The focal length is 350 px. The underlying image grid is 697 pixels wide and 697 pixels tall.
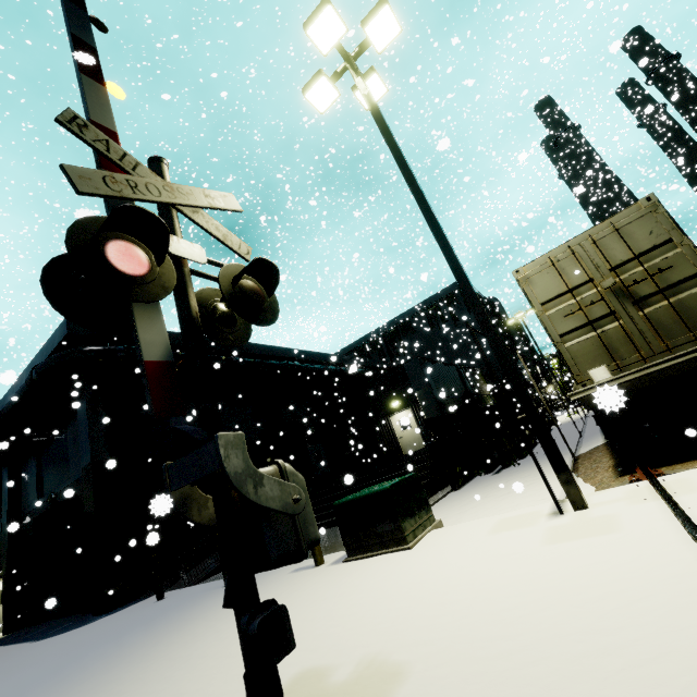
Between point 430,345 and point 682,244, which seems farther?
point 430,345

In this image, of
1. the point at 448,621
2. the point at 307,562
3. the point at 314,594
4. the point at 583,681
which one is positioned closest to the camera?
the point at 583,681

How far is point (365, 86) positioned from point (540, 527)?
873 cm

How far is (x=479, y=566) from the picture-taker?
3963 mm

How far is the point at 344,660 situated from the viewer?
118 inches

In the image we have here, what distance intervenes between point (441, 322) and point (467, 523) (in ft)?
108

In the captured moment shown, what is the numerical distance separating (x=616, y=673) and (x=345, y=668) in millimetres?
1988

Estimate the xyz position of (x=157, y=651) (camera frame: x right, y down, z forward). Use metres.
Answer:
(-2.85, 4.52, 5.19)

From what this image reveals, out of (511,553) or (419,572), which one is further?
(419,572)

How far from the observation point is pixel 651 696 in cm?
166

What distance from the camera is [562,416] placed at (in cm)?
3400

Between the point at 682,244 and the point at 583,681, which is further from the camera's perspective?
the point at 682,244

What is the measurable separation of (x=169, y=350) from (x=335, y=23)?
26.1ft

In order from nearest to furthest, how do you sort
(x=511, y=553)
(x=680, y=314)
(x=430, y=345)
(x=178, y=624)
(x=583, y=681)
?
(x=583, y=681) < (x=511, y=553) < (x=680, y=314) < (x=178, y=624) < (x=430, y=345)

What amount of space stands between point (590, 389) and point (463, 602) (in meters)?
4.48

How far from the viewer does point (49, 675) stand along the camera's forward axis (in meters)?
6.07

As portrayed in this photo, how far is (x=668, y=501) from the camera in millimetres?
3578

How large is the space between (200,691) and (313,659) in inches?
47.6

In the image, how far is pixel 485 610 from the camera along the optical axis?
3.01m

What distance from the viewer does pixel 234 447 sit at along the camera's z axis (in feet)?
8.21

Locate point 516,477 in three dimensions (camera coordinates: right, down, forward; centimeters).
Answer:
(475, 364, 984)

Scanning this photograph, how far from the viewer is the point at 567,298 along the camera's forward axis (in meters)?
6.75

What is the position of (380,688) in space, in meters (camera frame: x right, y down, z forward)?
(0.23, 2.39, 2.45)
